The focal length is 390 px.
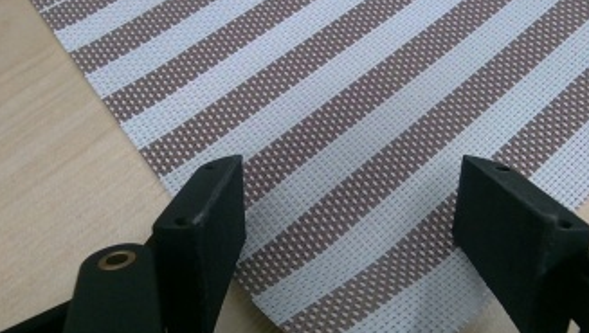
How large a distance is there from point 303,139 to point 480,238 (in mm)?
57

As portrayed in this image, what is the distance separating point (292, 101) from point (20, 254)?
0.288 ft

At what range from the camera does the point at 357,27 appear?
132mm

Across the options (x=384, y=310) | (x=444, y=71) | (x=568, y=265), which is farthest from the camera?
(x=444, y=71)

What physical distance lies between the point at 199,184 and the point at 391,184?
0.167 ft

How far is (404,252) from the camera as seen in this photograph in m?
0.094

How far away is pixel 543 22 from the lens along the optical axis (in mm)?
128

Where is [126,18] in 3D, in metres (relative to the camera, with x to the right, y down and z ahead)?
(-0.058, -0.052, 0.139)

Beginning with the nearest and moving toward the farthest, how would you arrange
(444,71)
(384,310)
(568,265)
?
1. (568,265)
2. (384,310)
3. (444,71)

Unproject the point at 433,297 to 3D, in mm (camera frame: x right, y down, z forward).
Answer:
(32, 31, 90)

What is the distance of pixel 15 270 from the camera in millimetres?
110

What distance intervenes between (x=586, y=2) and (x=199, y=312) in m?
0.158

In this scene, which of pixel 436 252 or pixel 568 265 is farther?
pixel 436 252

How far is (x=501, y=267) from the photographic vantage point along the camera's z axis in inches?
2.88

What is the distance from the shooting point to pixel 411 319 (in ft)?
0.289

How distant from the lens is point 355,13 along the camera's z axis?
135 millimetres

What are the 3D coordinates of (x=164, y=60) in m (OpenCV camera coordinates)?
(-0.043, -0.035, 0.132)

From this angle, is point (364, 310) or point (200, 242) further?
point (364, 310)

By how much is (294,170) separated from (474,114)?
0.194ft

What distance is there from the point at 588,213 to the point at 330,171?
74 millimetres

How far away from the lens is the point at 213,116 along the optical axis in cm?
12.3

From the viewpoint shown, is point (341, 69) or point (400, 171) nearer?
point (400, 171)

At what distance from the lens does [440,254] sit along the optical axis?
93mm
